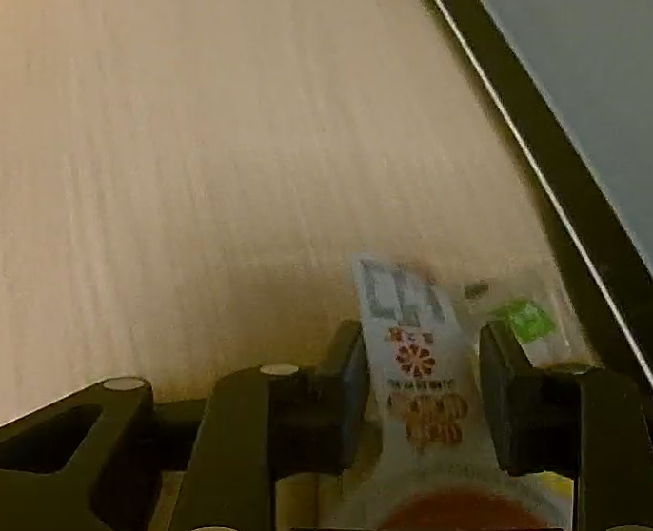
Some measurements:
> distance camera pixel (441,199)
Around 0.247 meters.
> distance camera pixel (300,281)
Around 0.215 meters.
> distance camera pixel (312,226)
Around 0.228 meters.
> distance camera pixel (633,40)
Around 0.192 meters.
> distance camera pixel (260,167)
Around 0.237 meters.
> distance camera pixel (208,59)
Around 0.262 meters.
> How far does the camera sit from pixel (98,99)?
0.237 meters, roughly.
> I need the actual distance from pixel (260,167) to pixel (312,226), not the on-screen one.
They're about 0.028 meters apart.
